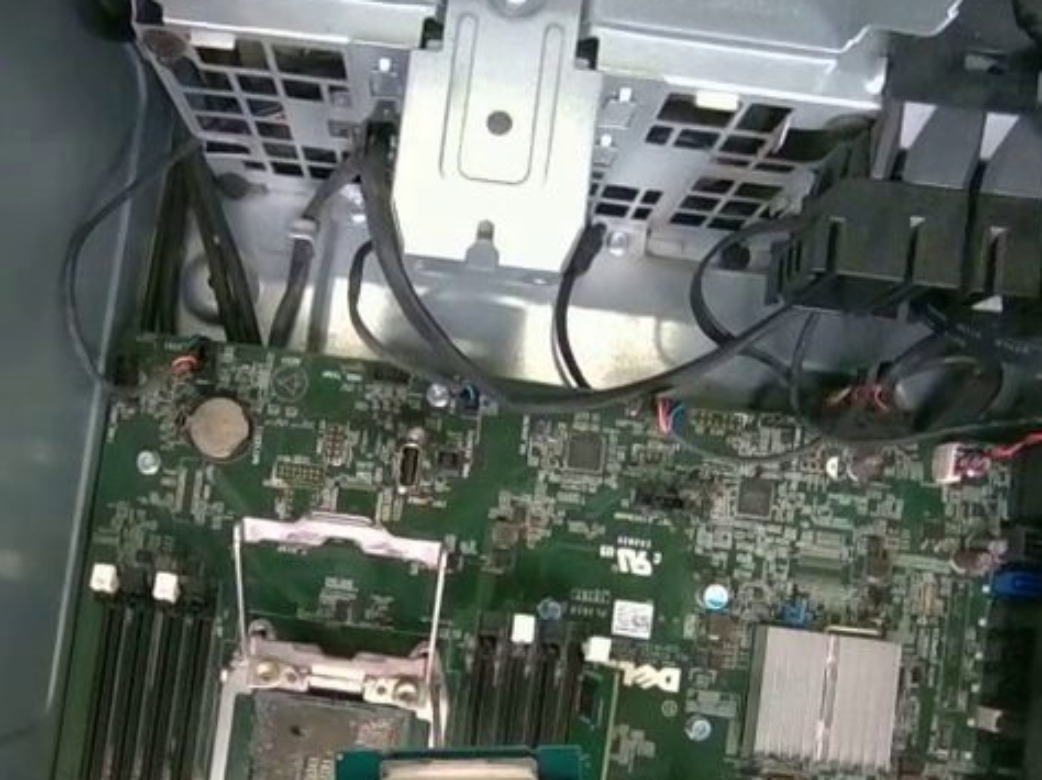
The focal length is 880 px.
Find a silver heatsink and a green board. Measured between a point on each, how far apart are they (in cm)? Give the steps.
Silver heatsink: at (825, 688), depth ≈ 27.8 cm
Green board: at (585, 524), depth ≈ 29.2 cm
Difference across the image ≈ 9.1 cm
Depth difference = 29.2 - 27.8 = 1.4 cm
Distance = √(difference across the image² + depth difference²) = √(9.1² + 1.4²) = 9.2 cm
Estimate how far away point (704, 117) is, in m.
0.232
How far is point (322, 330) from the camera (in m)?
0.312
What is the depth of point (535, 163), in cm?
21.5
